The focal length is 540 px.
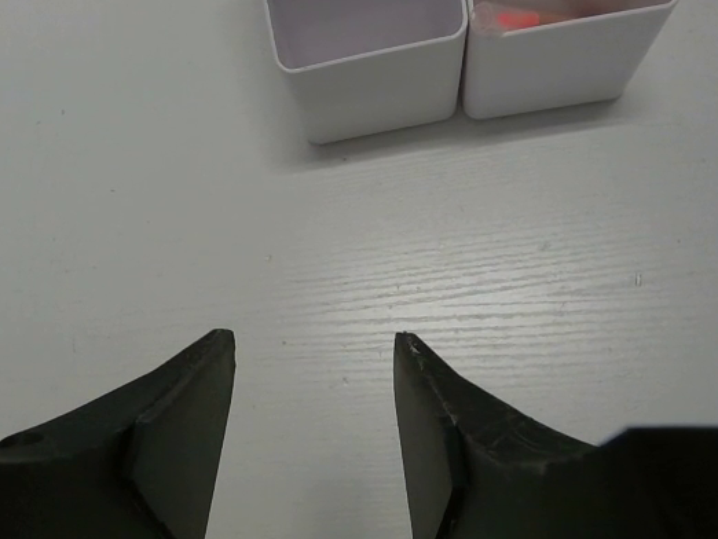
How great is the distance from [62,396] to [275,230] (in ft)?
0.514

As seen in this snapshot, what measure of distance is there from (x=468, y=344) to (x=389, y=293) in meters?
0.049

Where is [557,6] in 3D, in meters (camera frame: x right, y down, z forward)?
(0.110, -0.145, 0.306)

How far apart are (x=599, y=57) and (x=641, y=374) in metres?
0.159

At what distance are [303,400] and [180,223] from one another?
0.133 metres

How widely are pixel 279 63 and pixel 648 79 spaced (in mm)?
212

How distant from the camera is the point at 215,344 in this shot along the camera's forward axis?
0.128 meters

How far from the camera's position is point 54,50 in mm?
384

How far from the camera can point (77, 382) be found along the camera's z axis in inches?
11.87

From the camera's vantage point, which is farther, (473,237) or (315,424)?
(473,237)

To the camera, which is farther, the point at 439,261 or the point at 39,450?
the point at 439,261

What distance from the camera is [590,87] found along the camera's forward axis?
11.90 inches

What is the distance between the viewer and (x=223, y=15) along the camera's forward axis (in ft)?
1.225

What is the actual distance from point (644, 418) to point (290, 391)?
174mm

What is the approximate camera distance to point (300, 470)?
27.2 cm

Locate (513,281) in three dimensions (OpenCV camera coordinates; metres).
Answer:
(0.082, 0.006, 0.290)

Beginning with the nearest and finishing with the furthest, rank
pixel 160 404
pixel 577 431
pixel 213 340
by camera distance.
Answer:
pixel 160 404 < pixel 213 340 < pixel 577 431

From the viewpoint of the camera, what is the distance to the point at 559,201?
0.301 m

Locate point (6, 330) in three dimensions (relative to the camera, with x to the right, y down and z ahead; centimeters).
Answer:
(-21.7, 3.8, 31.8)

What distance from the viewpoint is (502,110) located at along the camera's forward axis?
31.4cm

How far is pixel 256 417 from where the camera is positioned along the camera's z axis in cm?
28.3

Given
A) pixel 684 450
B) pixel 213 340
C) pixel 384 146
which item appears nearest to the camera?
pixel 684 450

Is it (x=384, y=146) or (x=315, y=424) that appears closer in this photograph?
(x=315, y=424)
